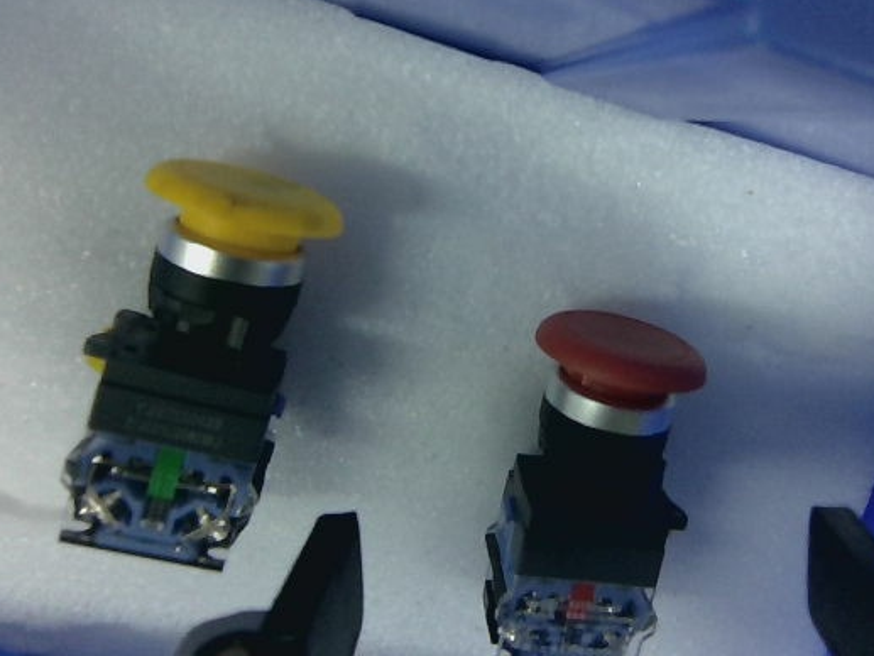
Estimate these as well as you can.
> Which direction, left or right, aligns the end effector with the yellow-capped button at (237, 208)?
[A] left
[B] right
A
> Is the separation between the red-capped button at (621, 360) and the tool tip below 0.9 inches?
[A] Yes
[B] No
B
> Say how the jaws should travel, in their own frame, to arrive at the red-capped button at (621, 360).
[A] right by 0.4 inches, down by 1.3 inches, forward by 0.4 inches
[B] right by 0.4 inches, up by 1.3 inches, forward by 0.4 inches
B
